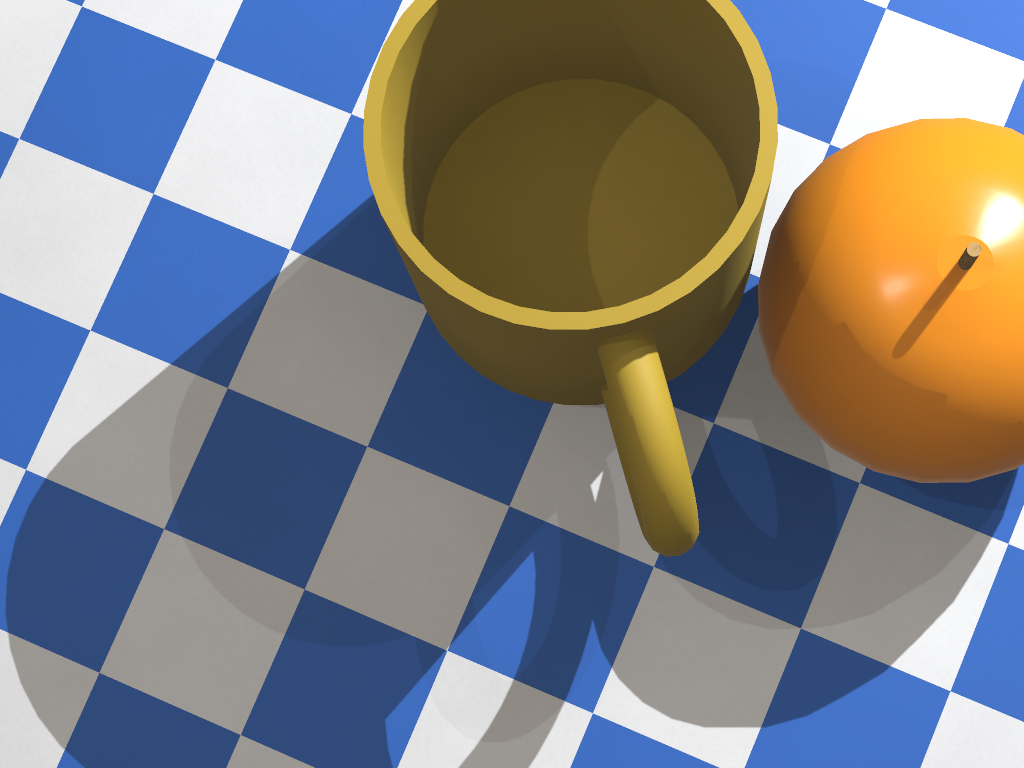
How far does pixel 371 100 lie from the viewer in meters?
0.371

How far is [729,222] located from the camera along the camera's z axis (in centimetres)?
44.0

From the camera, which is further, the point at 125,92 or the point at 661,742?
the point at 125,92

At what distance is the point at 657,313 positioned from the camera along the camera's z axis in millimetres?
364

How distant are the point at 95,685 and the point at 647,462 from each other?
0.438 feet

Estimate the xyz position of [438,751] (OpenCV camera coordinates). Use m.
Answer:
(-0.014, 0.072, 0.429)

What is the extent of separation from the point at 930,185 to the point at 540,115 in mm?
96

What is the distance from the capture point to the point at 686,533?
0.380 m

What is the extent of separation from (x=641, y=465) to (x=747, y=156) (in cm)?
6.8

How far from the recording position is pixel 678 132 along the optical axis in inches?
17.46

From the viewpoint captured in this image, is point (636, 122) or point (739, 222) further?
point (636, 122)

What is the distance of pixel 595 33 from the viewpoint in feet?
1.372

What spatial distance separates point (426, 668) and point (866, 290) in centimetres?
11.9

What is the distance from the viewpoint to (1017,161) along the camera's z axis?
38.5cm

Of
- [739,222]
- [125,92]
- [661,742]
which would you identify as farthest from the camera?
[125,92]

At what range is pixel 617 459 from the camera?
0.437m

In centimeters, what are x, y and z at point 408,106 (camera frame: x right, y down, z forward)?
(-1.9, -5.0, 39.6)

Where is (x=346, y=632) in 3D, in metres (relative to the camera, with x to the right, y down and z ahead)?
(-0.033, 0.050, 0.434)

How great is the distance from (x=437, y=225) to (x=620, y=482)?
0.211 feet

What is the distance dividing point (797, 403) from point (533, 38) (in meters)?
0.087

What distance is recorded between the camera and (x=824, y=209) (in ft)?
1.278

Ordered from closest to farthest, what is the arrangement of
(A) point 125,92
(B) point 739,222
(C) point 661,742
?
(B) point 739,222
(C) point 661,742
(A) point 125,92
